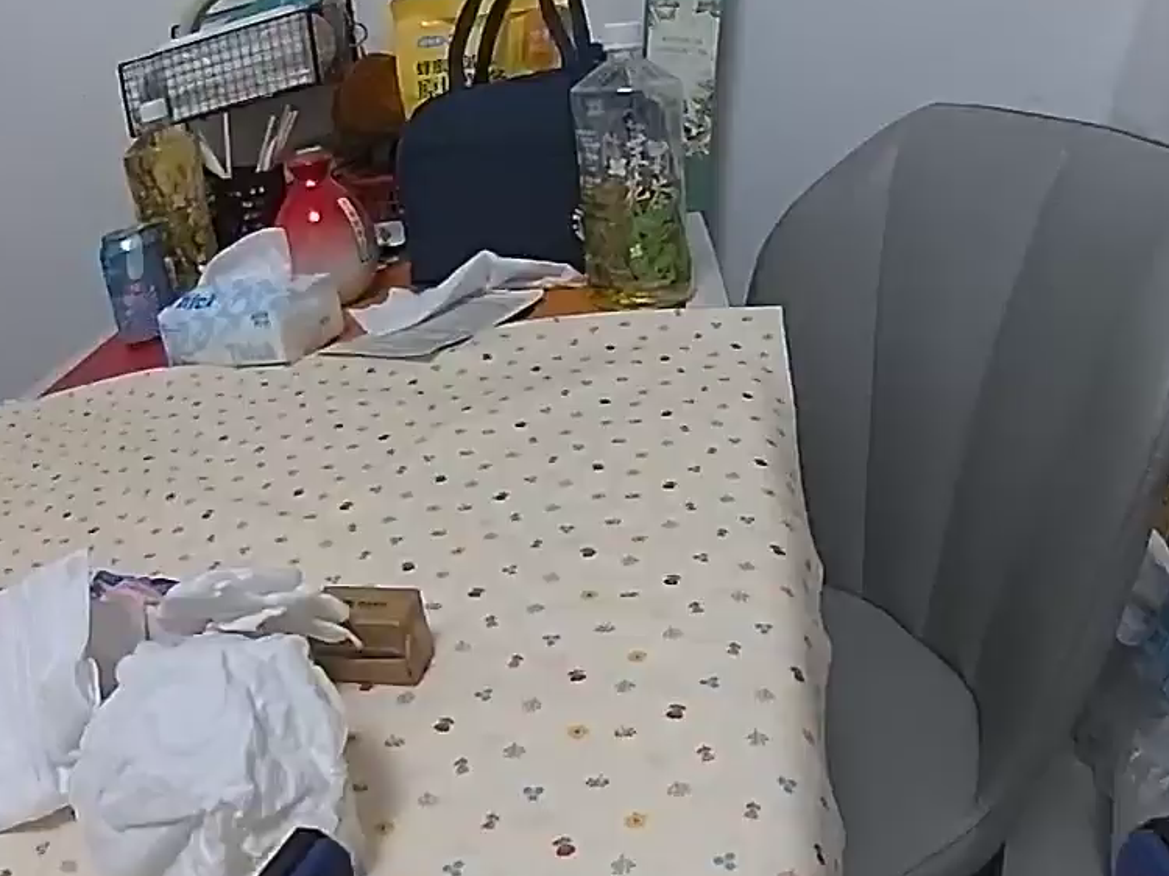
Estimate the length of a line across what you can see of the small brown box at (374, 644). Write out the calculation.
True span ≈ 4.2 cm
Opposite edges: (374, 586), (374, 688)
Span in the image = 688 − 586 = 102 px
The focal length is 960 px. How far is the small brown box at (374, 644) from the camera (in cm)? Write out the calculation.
Depth = focal length × true span / span in the image = 960 × 4.2 / 102 = 39.5 cm
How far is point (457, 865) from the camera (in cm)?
29.9
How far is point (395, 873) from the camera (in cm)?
29.6
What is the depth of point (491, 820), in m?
0.316
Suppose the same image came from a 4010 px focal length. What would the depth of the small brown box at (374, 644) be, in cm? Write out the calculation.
Depth = focal length × true span / span in the image = 4010 × 4.2 / 102 = 165.1 cm
